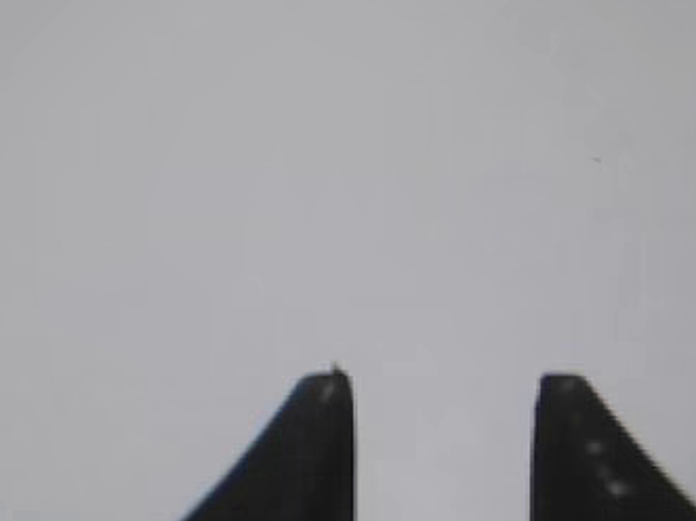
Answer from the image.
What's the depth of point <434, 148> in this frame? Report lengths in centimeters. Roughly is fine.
42
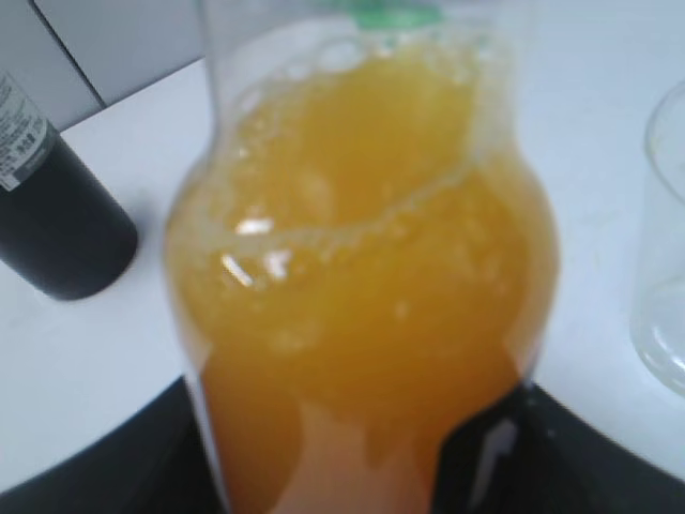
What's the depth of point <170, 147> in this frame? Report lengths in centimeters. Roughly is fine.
34
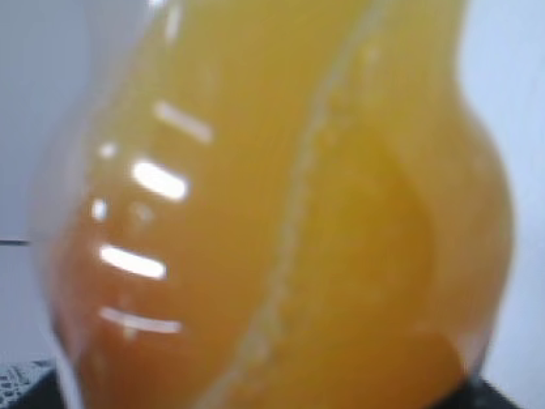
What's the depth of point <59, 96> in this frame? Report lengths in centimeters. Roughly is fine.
39
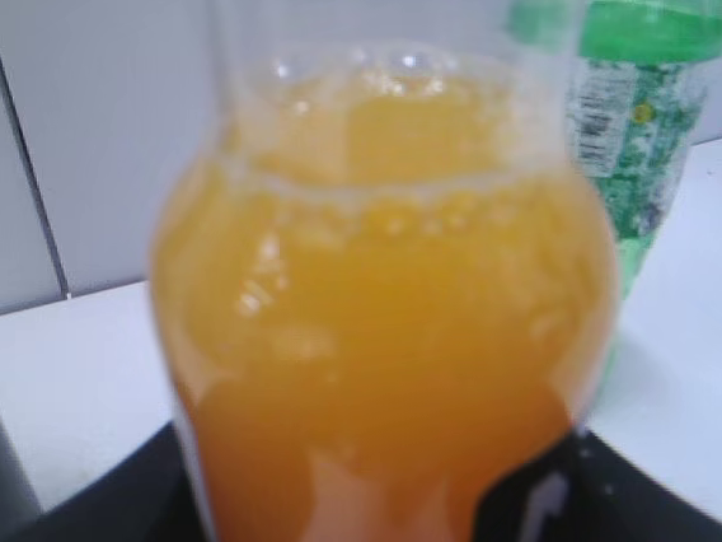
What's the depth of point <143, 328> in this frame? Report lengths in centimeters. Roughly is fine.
30
